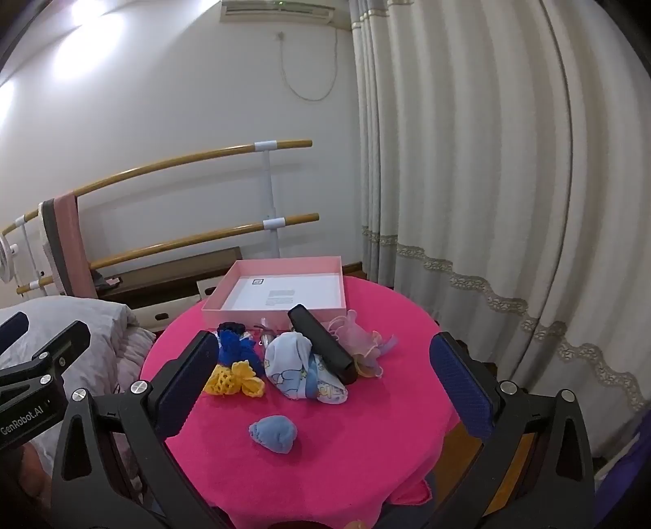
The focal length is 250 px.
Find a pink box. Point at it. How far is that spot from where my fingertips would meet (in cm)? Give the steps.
Where the fingertips would meet: at (325, 330), depth ≈ 12.9 cm
Pink box: at (258, 289), depth ≈ 65.1 cm
Forward = object depth − fingertip depth = 65.1 − 12.9 = 52.2 cm
Right of the fingertips ≈ -17.1 cm
Down from the fingertips ≈ 3.7 cm
Distance = √(forward² + right² + down²) = √(52.2² + (-17.1)² + 3.7²) = 55.1 cm
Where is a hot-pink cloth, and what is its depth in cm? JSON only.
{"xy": [367, 451], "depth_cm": 25.9}
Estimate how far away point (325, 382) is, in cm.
33.7
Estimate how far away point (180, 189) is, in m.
1.514
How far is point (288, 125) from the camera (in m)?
1.679
